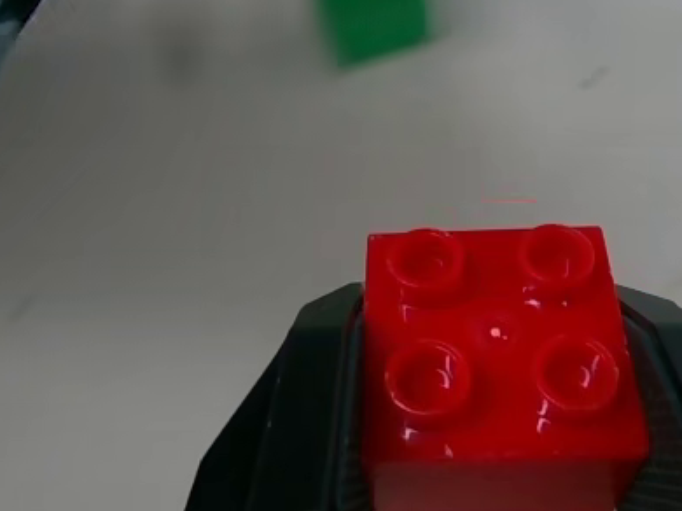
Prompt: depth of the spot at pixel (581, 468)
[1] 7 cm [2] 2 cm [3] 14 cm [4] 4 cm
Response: 1

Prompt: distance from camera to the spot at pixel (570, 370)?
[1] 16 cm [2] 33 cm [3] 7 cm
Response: 3

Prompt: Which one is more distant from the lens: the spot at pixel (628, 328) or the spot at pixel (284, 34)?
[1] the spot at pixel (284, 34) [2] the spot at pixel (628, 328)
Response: 1

